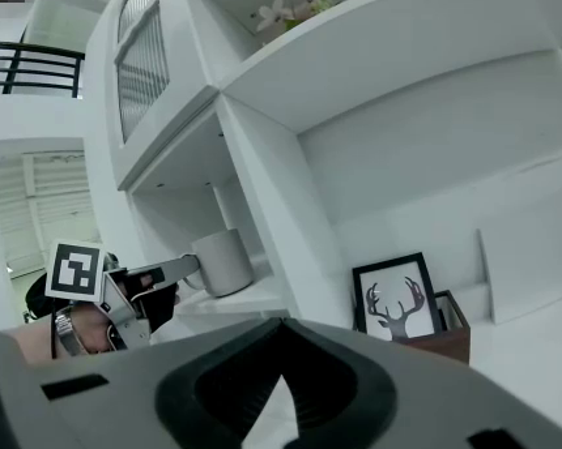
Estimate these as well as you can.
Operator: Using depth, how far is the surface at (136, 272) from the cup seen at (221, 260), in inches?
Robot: Close to 4.7 inches.
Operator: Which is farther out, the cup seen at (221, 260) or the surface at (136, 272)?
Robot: The cup seen at (221, 260) is more distant.
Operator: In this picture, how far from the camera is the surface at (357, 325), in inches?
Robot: 13.8 inches from the camera.
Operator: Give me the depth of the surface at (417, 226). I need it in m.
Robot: I'd say 0.341 metres.
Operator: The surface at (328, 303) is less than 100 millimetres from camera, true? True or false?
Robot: false
